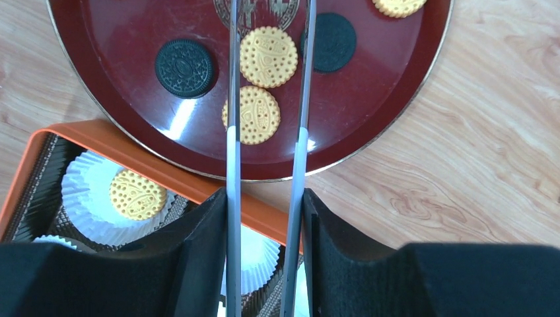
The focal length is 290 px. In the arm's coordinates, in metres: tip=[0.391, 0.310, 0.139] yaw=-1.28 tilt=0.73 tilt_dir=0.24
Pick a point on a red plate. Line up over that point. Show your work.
Red plate: at (370, 112)
Where the gripper would land: (265, 162)
Offset right in the picture ≈ 0.094 m
Offset up in the picture ≈ 0.044 m
Picture right, in the arm's axes = (cos(yaw), sin(yaw)) = (cos(-1.28), sin(-1.28)) = (0.287, -0.958)
Picture up, in the arm's axes = (-sin(yaw), cos(yaw)) = (0.958, 0.287)
Move = offset right · picture right + offset up · picture up = 0.094 · (0.287, -0.958) + 0.044 · (0.958, 0.287) = (0.069, -0.077) m
Target = tip + move = (0.391, 0.310) + (0.069, -0.077) = (0.460, 0.233) m
Distance to move = √(0.069² + (-0.077)²) = 0.103 m
Lined up already (within 0.02 m)? 0.103 ≥ 0.02, so no
